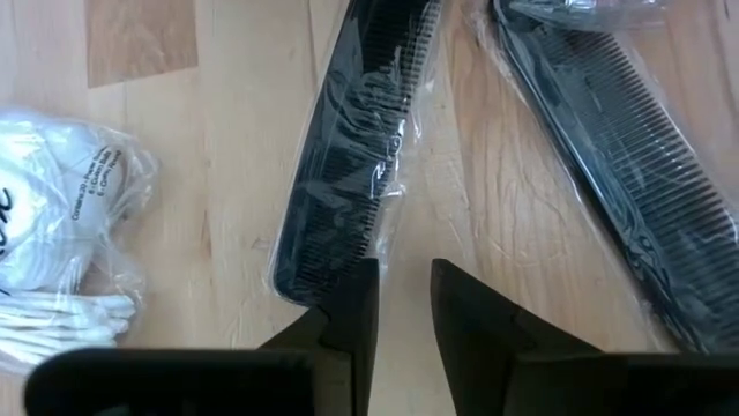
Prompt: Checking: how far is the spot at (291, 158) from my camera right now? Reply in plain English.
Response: The spot at (291, 158) lies at roughly 12.7 cm from the camera.

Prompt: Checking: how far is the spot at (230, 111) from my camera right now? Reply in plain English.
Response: The spot at (230, 111) lies at roughly 13.2 cm from the camera.

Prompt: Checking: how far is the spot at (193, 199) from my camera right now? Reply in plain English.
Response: The spot at (193, 199) lies at roughly 13.2 cm from the camera.

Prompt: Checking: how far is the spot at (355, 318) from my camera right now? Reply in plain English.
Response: The spot at (355, 318) lies at roughly 6.8 cm from the camera.

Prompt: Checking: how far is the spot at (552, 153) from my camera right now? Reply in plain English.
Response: The spot at (552, 153) lies at roughly 11.3 cm from the camera.

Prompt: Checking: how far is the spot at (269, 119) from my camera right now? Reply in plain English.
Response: The spot at (269, 119) lies at roughly 13.0 cm from the camera.

